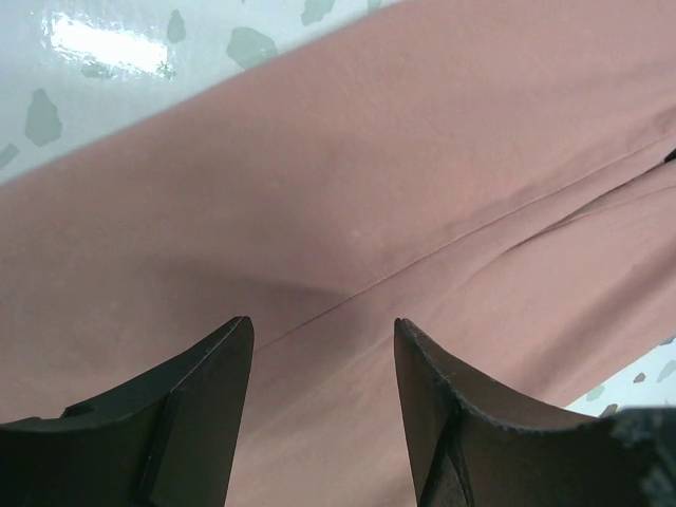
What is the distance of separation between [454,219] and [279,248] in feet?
0.264

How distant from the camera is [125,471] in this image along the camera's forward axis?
6.0cm

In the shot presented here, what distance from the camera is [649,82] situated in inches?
7.88

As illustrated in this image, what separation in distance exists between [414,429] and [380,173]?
10.1 cm

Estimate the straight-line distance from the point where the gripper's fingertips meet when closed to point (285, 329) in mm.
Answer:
35

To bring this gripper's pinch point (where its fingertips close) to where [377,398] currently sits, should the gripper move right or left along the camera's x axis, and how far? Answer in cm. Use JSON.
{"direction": "right", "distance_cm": 2.4}

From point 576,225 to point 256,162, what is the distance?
0.541ft

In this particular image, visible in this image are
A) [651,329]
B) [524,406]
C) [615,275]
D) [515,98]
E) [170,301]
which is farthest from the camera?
[651,329]

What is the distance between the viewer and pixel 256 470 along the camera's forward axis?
194mm

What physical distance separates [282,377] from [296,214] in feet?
0.242

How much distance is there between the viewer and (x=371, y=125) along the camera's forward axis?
0.163 metres

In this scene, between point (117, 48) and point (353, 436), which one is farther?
point (353, 436)

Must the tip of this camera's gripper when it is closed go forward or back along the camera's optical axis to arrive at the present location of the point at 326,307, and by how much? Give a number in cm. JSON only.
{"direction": "forward", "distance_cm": 3.2}

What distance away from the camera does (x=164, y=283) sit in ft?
0.513

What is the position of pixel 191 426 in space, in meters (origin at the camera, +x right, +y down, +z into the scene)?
(-0.033, 0.036, 0.087)

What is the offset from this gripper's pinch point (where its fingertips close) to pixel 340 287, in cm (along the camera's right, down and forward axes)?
(0.6, -1.1, 3.2)

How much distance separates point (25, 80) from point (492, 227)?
18.7cm

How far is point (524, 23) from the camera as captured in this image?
171 millimetres

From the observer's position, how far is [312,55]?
0.489 ft

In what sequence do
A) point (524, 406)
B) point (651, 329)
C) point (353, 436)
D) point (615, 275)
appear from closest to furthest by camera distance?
point (524, 406) → point (353, 436) → point (615, 275) → point (651, 329)

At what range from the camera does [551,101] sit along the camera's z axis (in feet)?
0.611

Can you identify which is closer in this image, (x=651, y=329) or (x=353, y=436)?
(x=353, y=436)

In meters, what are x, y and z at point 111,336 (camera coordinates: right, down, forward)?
(-0.089, 0.030, 0.156)

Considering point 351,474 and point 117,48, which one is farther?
point 351,474

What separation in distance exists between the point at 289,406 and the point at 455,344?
3.46 inches

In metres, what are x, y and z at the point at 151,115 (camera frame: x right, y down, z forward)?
(-0.066, -0.048, 0.139)

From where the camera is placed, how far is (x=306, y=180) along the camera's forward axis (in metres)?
0.162
